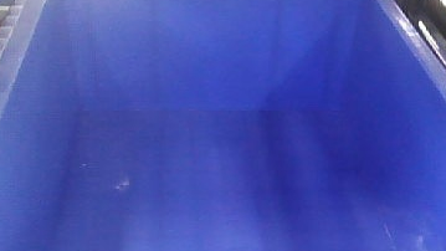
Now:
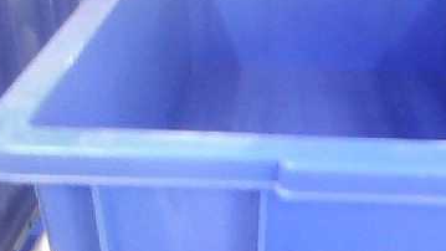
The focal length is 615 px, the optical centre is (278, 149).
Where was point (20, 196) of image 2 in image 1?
out of view
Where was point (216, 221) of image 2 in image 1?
out of view
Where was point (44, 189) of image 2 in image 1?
out of view
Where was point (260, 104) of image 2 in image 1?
[151, 158]
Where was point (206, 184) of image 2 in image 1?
out of view
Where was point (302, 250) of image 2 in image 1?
out of view
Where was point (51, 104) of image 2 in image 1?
out of view
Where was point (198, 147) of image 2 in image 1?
out of view
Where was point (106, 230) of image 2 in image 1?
out of view
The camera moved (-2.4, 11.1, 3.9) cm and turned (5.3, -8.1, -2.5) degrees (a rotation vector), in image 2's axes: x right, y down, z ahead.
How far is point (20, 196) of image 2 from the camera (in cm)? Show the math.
Same point in image 1: out of view, so can't triangulate
Depth ≈ 50.2 cm
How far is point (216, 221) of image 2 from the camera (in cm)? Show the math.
Same point in image 1: out of view, so can't triangulate
Depth ≈ 25.8 cm
